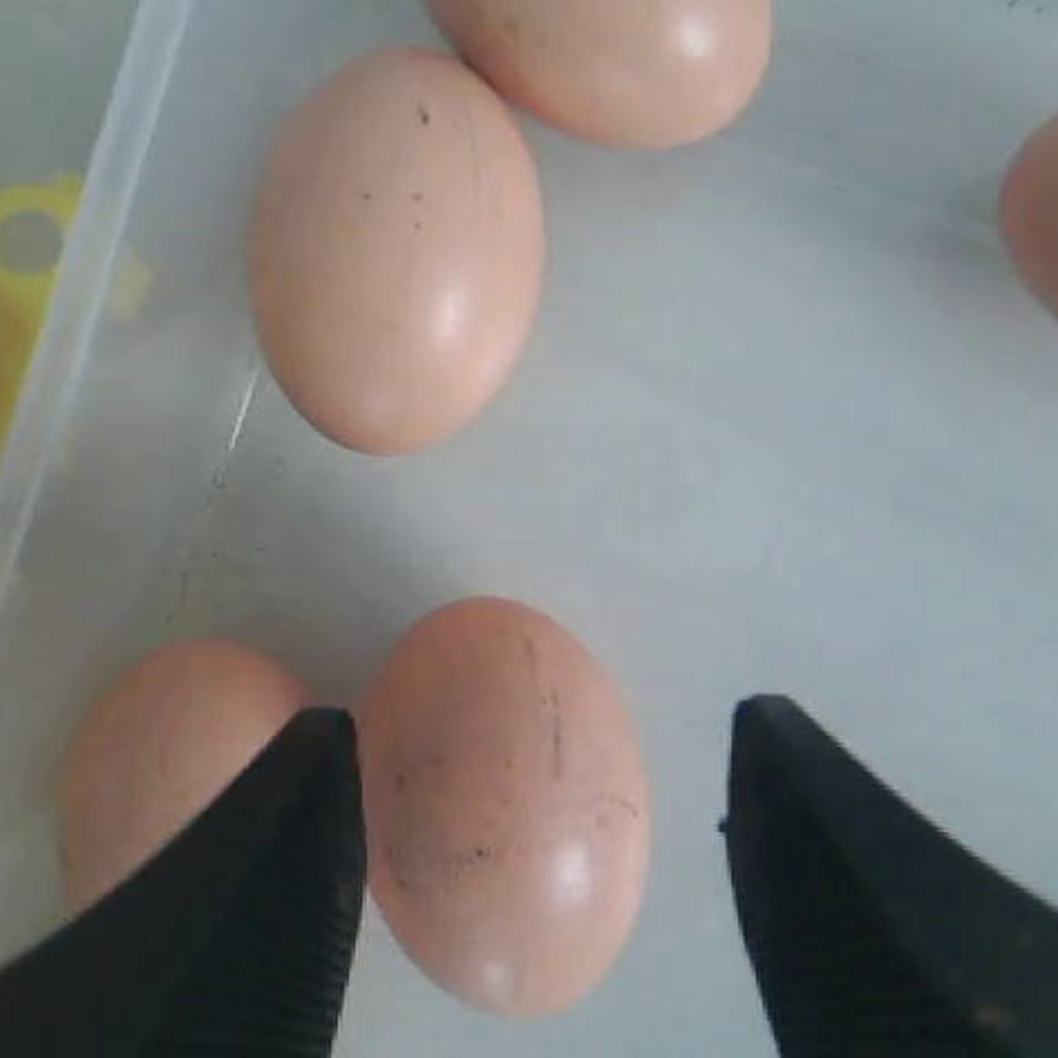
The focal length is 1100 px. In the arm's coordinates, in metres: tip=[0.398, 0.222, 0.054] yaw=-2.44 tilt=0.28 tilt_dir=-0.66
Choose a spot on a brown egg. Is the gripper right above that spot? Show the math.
Brown egg: at (504, 783)
Where the gripper would land: (549, 703)
Gap right in the picture ≈ -0.006 m
Gap up in the picture ≈ -0.010 m
Picture right, in the arm's axes = (cos(yaw), sin(yaw)) = (cos(-2.44), sin(-2.44)) = (-0.764, -0.645)
Picture up, in the arm's axes = (-sin(yaw), cos(yaw)) = (0.645, -0.764)
Move = gap right × picture right + gap up × picture up = -0.006 × (-0.764, -0.645) + (-0.010) × (0.645, -0.764) = (-0.002, 0.012) m
Goal = tip + move = (0.398, 0.222) + (-0.002, 0.012) = (0.396, 0.234) m
Distance to move = √((-0.002)² + 0.012²) = 0.012 m
Lined up (within 0.02 m)? 0.012 < 0.02, so yes
